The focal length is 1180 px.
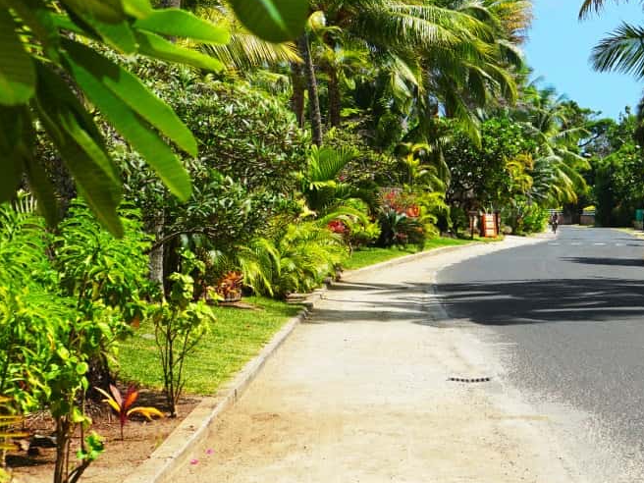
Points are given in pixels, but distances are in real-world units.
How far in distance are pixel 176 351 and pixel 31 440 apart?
431 cm

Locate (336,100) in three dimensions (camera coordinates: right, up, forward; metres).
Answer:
(0.46, 4.49, 37.53)

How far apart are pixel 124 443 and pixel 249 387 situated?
9.49 ft

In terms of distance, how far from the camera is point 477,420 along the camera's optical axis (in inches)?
359

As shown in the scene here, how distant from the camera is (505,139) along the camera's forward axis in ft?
185

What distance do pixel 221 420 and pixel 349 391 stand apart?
5.84 ft

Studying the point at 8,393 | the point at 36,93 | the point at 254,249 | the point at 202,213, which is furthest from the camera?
the point at 254,249

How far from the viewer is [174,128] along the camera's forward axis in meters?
2.21

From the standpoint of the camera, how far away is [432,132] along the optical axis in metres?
49.2

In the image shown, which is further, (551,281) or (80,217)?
(551,281)

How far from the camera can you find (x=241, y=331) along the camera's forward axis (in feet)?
47.7

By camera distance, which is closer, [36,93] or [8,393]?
[36,93]

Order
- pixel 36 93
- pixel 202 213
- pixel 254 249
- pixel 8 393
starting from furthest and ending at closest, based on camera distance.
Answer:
pixel 254 249 > pixel 202 213 > pixel 8 393 > pixel 36 93

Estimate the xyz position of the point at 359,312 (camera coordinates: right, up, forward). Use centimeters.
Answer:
(61, -111, 1869)

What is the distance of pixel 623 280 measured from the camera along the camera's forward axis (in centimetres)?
2693

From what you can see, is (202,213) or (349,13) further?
(349,13)

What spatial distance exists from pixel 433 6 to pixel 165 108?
30944 millimetres

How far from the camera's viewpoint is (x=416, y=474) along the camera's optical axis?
7.26 meters

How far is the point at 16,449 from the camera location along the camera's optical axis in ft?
10.6

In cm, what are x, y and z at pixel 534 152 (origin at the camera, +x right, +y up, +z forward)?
(1360, 567, 7450)

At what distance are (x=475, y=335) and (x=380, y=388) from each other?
483 cm

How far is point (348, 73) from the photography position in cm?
4135

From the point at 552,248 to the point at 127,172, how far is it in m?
41.0
